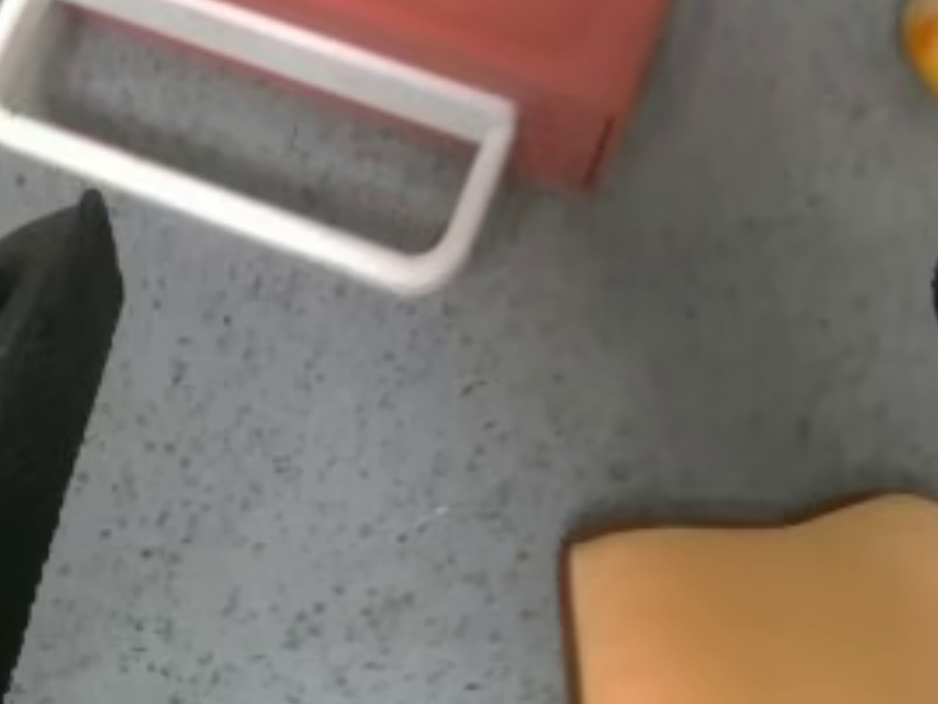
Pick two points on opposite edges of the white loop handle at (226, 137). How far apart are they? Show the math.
Real span ≈ 5.6 cm
Edge pixels: (198, 219), (267, 20)
Span in the image = sqrt((267 - 198)^2 + (219 - 20)^2) = 211 px
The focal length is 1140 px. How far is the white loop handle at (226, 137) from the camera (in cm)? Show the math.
Depth = focal length * real span / span in the image = 1140 * 5.6 / 211 = 30.3 cm
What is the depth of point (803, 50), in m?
0.359
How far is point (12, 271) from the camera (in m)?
0.100
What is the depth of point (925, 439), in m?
0.333
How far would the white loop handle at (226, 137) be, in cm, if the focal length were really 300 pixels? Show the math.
Depth = focal length * real span / span in the image = 300 * 5.6 / 211 = 8.0 cm
